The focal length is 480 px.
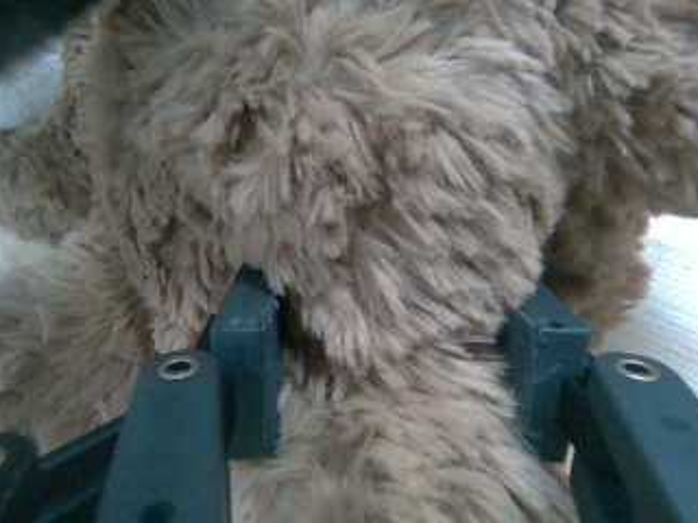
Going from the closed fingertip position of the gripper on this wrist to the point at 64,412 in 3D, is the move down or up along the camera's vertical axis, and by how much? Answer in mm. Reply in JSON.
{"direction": "down", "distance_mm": 27}

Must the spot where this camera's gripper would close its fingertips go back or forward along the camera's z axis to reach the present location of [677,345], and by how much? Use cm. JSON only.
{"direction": "forward", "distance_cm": 2.8}

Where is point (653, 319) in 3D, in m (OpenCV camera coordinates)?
(0.095, 0.018, 0.150)

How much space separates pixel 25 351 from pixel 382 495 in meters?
0.084

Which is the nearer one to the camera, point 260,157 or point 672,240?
point 260,157

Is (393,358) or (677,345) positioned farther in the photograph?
(677,345)

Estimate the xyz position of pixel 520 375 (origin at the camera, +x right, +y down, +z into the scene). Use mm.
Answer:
(28, 19, 77)

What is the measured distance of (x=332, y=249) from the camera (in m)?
0.077

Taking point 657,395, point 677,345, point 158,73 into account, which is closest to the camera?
point 657,395

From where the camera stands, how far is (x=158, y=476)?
0.051 m

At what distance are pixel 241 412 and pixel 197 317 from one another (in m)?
0.025

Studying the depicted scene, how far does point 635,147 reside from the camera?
77 mm

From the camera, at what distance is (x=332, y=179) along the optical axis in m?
0.075

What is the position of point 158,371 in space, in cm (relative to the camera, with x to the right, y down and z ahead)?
(-2.7, 1.6, 6.7)

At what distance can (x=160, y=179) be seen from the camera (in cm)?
8.6

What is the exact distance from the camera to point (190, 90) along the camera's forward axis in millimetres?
81

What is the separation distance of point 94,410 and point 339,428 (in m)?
0.060

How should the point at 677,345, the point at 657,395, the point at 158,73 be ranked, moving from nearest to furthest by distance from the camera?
the point at 657,395
the point at 158,73
the point at 677,345

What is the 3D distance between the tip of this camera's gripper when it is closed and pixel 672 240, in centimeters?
12.5

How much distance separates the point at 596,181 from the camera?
0.274 ft

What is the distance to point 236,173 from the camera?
0.259 ft

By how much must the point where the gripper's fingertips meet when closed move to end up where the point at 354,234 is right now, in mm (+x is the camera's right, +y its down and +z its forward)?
(-5, -11, -35)

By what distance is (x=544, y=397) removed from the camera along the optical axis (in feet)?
0.245

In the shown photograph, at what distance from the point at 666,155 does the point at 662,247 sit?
0.111 m

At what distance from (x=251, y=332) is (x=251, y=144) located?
0.103 ft

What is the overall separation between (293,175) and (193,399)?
0.037m

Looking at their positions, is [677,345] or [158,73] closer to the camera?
[158,73]
